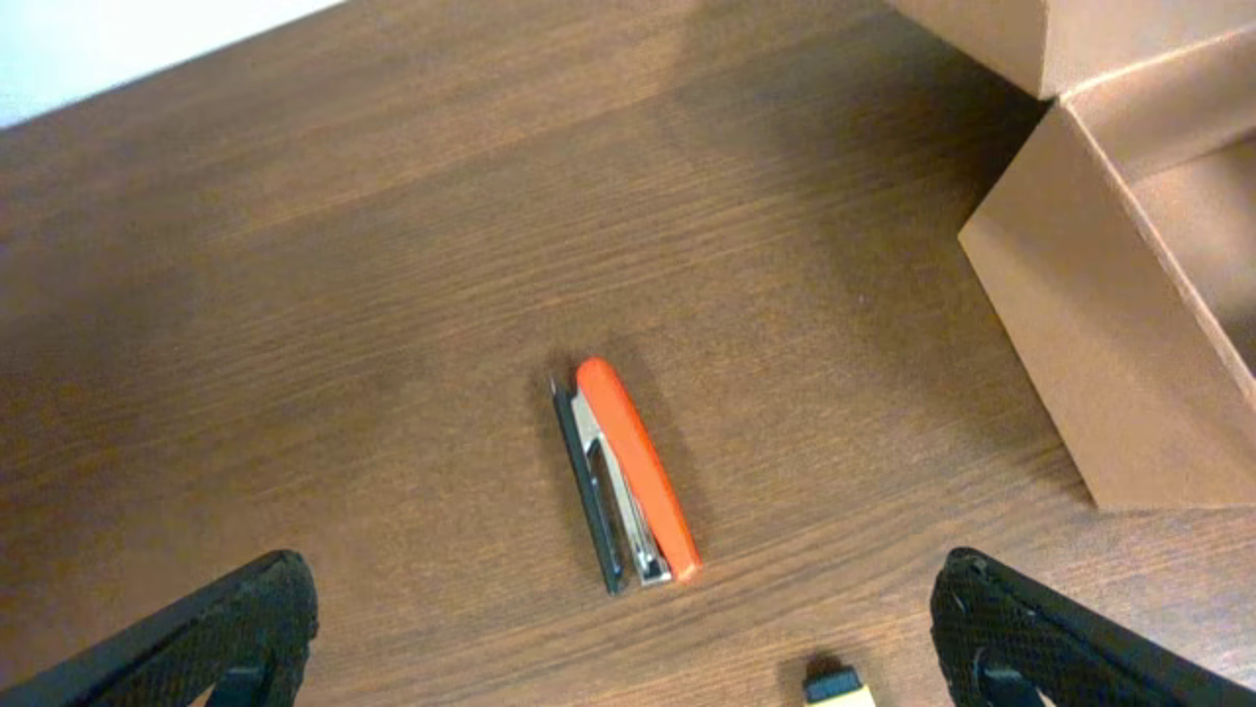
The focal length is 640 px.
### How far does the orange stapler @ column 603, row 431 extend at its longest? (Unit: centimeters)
10.0 centimeters

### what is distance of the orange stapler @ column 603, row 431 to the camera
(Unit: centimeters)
28.0 centimeters

